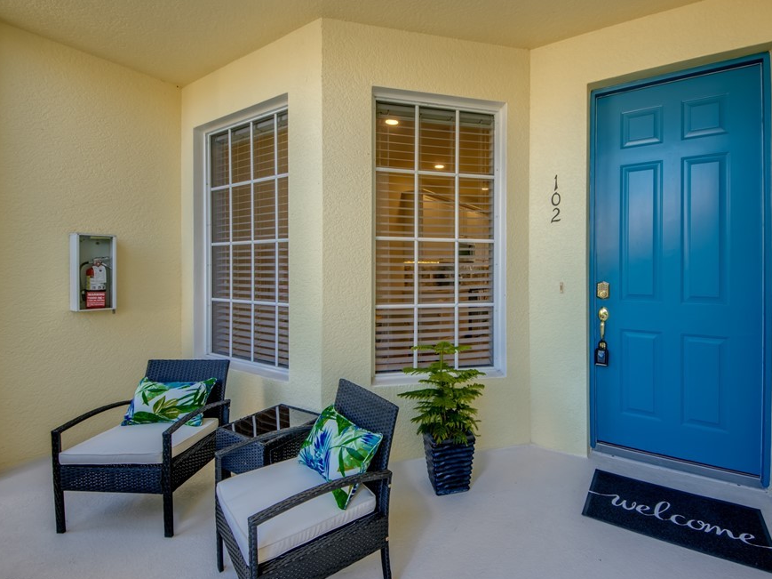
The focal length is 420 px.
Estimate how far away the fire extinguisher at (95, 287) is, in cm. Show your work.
Opposite edges: (96, 257), (96, 309)
Physical size ≈ 37.1 cm
Size in the image = 309 - 257 = 52 px
Distance = focal length · physical size / size in the image = 420 · 37.1 / 52 = 299.7 cm
